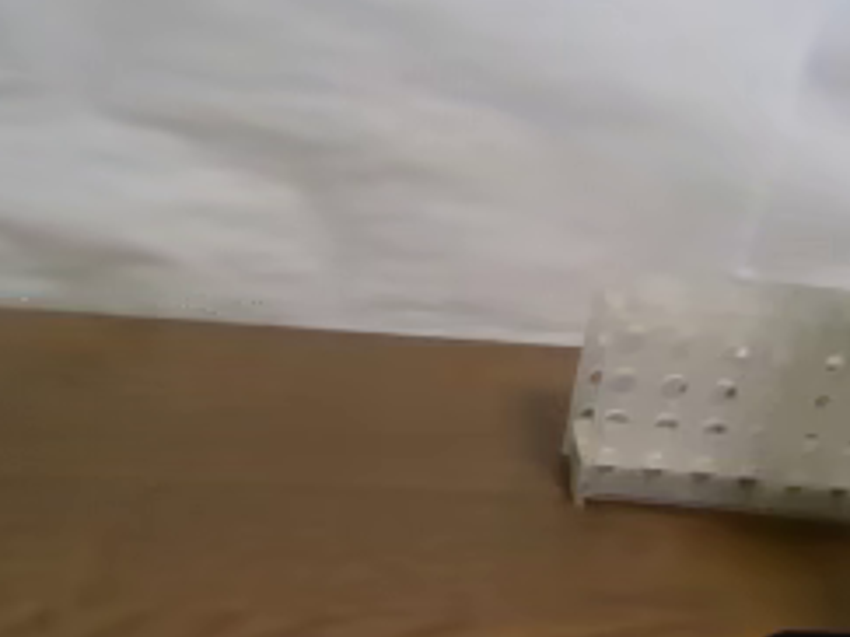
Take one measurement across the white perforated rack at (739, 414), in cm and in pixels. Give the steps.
Real size ≈ 10.1 cm
Edges: (761, 511), (782, 285)
Size in pixels = sqrt((782 - 761)^2 + (511 - 285)^2) = 227 px
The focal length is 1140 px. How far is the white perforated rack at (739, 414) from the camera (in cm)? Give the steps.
Depth = focal length * real size / size in pixels = 1140 * 10.1 / 227 = 50.7 cm
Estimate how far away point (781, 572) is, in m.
0.485
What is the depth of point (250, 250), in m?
0.613
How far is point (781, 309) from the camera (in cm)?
48.9
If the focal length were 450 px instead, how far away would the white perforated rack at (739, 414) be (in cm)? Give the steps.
Depth = focal length * real size / size in pixels = 450 * 10.1 / 227 = 20.0 cm
